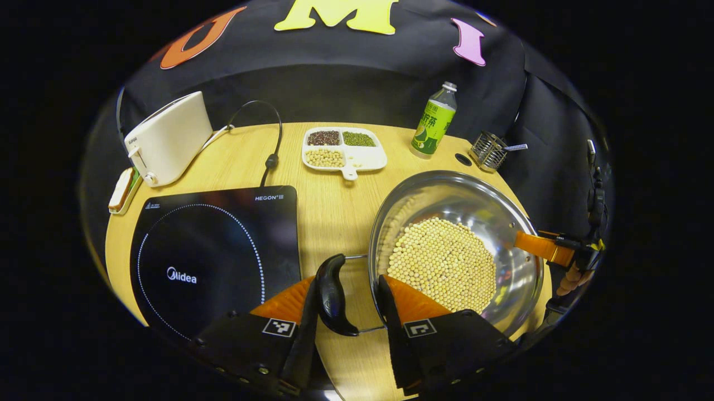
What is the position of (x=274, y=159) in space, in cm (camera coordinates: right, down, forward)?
(-13.5, -8.4, 26.8)

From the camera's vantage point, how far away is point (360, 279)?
184 mm

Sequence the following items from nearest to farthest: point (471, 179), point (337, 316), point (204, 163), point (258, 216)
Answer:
point (337, 316) → point (258, 216) → point (471, 179) → point (204, 163)

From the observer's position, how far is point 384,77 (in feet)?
1.279

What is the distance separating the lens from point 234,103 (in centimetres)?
35.1

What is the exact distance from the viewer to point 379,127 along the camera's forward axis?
428 mm

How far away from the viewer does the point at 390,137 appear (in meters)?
0.401

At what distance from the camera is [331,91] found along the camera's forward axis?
16.23 inches

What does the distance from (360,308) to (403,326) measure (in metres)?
0.115

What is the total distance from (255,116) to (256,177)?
1.049 ft

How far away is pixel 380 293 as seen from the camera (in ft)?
0.373

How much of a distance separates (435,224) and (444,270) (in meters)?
0.070

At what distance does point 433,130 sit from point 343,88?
301 mm

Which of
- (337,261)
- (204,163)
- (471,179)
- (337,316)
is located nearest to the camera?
(337,316)

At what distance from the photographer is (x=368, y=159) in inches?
12.10

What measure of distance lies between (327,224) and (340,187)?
7.6 cm

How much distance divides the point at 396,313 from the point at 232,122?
2.018ft

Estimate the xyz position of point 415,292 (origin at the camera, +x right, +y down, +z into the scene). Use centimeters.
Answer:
(4.2, 7.0, 10.5)

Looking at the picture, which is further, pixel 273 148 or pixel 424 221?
pixel 273 148

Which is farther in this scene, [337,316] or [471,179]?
[471,179]

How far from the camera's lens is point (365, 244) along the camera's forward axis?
0.213 m

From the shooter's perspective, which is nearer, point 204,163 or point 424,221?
point 424,221

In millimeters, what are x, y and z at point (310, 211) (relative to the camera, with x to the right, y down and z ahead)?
(-59, 13, 230)
